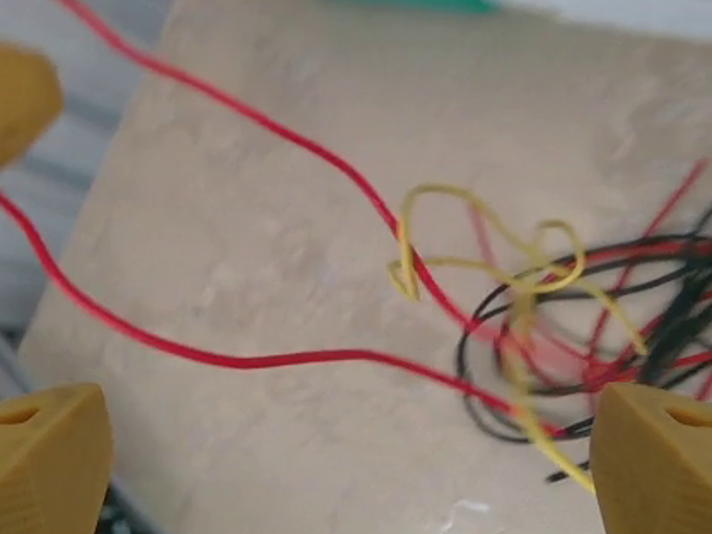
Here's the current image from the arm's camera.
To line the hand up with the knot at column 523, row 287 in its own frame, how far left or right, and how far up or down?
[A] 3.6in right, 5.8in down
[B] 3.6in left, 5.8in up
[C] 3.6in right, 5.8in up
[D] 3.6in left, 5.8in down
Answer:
[A]
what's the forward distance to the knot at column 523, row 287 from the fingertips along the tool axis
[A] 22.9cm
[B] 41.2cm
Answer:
[A]
